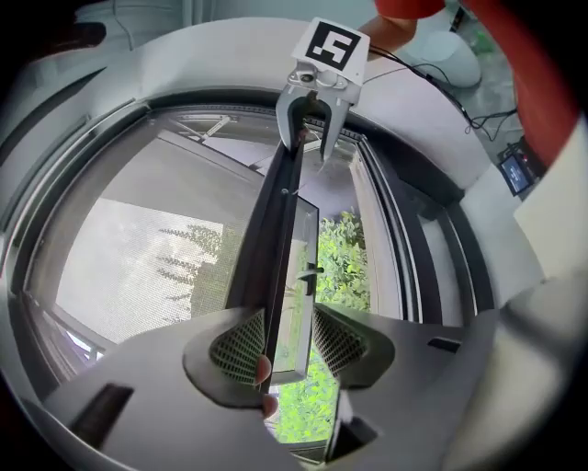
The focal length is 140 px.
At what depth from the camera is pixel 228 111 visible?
0.306 m

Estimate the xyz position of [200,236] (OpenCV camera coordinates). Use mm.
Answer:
(-262, 6, 353)

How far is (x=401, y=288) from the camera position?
15.8 cm

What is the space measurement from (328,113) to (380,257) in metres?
0.262

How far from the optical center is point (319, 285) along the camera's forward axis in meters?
0.613

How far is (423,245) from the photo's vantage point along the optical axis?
0.185 meters

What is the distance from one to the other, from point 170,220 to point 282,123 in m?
0.374

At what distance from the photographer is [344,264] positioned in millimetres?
549

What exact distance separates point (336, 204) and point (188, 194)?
0.658 meters

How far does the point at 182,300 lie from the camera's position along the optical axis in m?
0.269

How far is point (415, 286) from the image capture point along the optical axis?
0.467 feet

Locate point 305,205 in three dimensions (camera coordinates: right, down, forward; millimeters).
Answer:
(54, -132, 620)

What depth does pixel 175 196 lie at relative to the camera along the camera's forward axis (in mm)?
341

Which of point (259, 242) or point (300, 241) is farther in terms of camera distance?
point (300, 241)

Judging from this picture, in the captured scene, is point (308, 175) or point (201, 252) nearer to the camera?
point (201, 252)

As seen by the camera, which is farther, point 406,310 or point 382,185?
point 382,185

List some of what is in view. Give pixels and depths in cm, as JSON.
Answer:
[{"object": "bar", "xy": [271, 294], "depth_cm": 11.2}]

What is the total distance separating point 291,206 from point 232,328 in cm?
12.2
